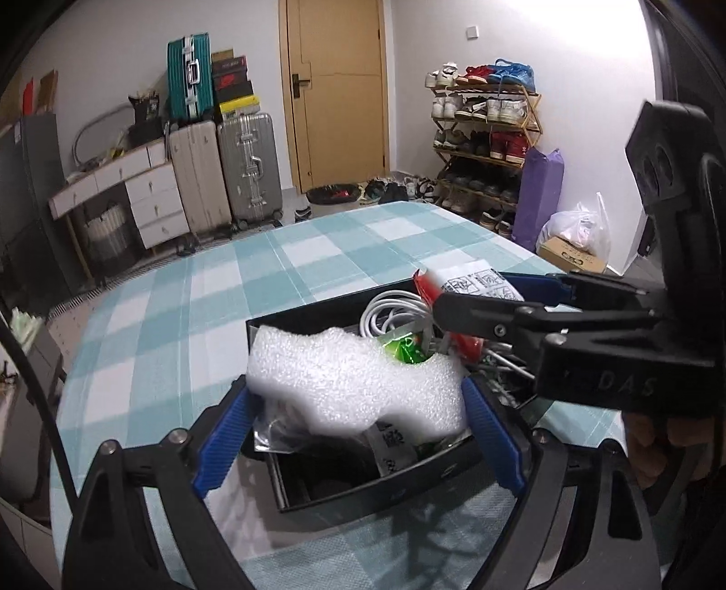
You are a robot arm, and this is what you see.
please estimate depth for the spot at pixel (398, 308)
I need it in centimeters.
About 18.3 cm.

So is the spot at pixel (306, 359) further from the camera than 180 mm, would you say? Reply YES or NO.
NO.

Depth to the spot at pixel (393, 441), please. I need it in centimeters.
About 11.7 cm.

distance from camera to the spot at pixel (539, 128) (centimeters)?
About 102.8 cm.

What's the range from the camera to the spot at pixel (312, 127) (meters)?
About 1.928 m.

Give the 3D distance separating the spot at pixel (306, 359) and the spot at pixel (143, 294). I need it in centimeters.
About 38.6 cm.

